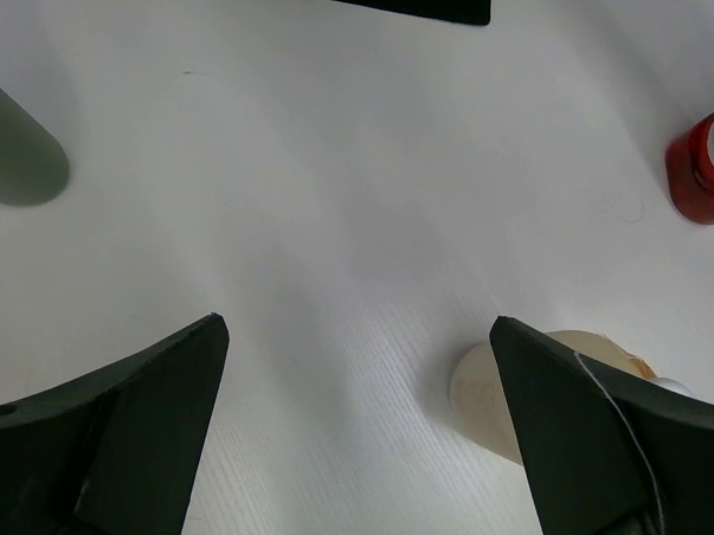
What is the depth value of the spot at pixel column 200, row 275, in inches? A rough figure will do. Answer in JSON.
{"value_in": 13}
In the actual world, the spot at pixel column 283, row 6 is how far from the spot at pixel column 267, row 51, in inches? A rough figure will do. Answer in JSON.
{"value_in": 2}
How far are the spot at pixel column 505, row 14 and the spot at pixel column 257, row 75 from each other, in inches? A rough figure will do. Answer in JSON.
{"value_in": 9}
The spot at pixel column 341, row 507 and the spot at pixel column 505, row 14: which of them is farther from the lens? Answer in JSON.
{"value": "spot at pixel column 505, row 14"}
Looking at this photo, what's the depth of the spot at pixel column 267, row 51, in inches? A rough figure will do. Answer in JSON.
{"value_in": 15}
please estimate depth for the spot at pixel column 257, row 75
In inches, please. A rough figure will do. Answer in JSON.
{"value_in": 14}
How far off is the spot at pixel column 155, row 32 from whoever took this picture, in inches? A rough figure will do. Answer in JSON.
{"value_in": 14}
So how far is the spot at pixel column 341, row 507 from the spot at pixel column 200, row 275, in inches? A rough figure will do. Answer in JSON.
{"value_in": 7}
